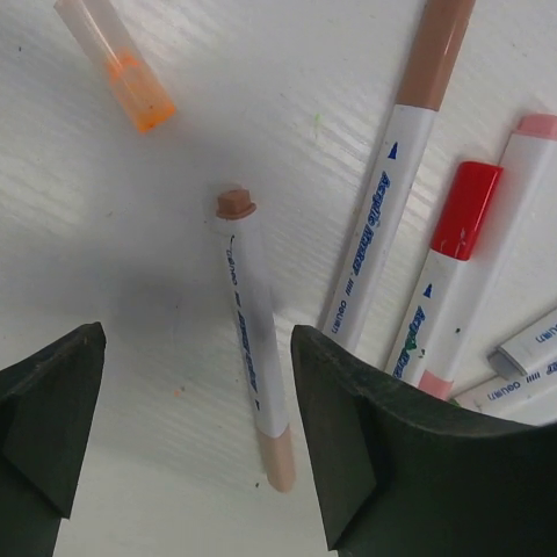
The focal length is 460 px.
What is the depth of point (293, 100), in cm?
13.5
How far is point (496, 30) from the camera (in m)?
0.13
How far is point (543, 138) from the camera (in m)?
0.13
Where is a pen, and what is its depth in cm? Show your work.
Location: (445, 22)
Opposite edges: (376, 163), (415, 177)
Apparent size = √((415 - 376)² + (177 - 163)²) = 41 px
Physical size ≈ 1.2 cm
Distance = focal length · physical size / apparent size = 460 · 1.2 / 41 = 13.5 cm
